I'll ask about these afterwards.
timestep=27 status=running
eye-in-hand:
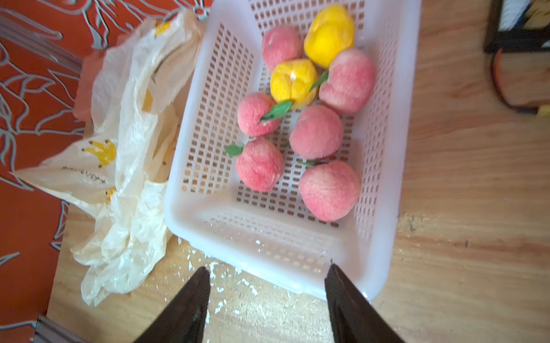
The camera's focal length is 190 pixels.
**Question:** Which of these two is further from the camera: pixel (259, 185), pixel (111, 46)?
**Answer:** Pixel (111, 46).

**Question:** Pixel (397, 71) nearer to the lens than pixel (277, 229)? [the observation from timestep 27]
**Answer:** Yep.

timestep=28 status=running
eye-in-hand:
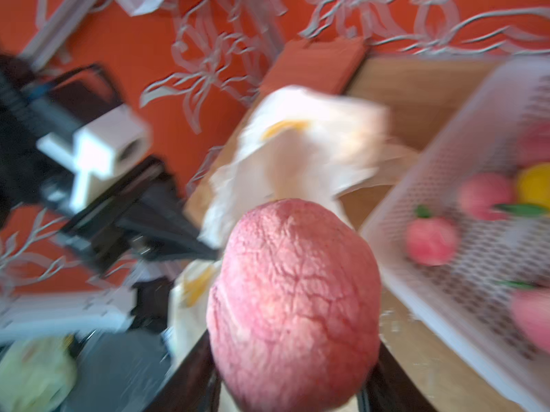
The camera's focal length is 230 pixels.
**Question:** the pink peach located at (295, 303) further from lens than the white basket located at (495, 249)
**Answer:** Nope.

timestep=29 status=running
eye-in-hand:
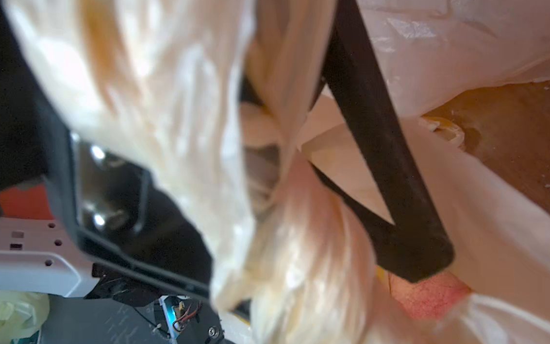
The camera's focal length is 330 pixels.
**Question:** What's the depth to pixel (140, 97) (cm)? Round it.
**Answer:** Approx. 5 cm.

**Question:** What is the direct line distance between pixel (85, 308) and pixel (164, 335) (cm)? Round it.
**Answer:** Approx. 24 cm.

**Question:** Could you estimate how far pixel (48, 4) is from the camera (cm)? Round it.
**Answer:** Approx. 5 cm.

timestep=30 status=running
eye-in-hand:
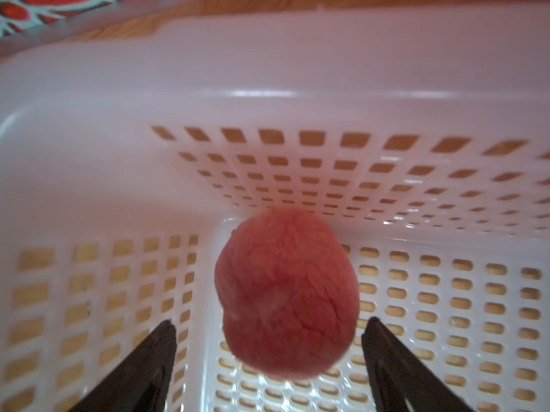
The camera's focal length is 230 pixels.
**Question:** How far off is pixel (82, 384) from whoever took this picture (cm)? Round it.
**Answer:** Approx. 9 cm.

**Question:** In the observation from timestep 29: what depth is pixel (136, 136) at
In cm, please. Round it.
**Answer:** Approx. 5 cm.

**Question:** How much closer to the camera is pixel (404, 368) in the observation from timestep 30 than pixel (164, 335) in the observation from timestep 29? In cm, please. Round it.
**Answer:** 40 cm.

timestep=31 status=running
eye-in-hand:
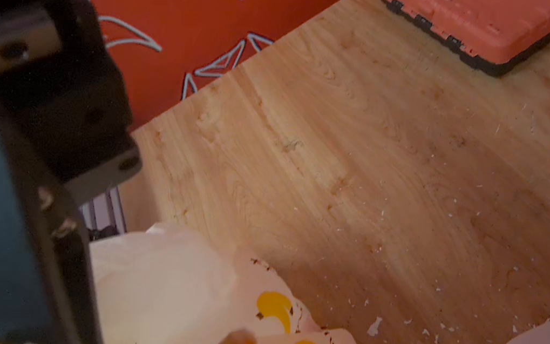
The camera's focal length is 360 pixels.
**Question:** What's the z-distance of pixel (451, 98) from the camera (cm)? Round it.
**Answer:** Approx. 47 cm.

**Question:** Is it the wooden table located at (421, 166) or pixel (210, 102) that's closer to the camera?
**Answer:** The wooden table located at (421, 166).

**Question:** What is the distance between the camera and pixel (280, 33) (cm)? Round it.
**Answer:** Approx. 74 cm.

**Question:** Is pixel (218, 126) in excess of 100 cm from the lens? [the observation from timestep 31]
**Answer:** Nope.

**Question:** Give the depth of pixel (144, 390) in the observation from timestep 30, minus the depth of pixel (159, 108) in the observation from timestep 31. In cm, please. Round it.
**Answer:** -66 cm.

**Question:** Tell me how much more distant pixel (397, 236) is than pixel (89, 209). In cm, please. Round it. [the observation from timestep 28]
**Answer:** Approx. 16 cm.

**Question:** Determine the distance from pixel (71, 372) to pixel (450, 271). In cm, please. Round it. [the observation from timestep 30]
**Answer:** Approx. 18 cm.

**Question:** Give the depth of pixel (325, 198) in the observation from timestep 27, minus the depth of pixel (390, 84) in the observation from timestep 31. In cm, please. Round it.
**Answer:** -31 cm.

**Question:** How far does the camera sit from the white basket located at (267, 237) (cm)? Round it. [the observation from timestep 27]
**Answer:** Approx. 24 cm.

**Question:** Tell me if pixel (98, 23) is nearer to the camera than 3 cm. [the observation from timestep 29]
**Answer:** Nope.

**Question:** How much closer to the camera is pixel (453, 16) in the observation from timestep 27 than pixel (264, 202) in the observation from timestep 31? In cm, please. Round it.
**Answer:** 23 cm.

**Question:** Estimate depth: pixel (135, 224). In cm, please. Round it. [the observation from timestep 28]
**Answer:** Approx. 19 cm.

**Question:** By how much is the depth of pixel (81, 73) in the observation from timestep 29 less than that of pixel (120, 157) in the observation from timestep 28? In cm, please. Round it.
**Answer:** 12 cm.

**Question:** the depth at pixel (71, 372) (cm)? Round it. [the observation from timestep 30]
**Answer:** Approx. 8 cm.

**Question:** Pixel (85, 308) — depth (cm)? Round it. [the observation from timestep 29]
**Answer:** Approx. 62 cm.

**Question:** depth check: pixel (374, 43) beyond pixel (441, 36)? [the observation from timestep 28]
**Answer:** Yep.

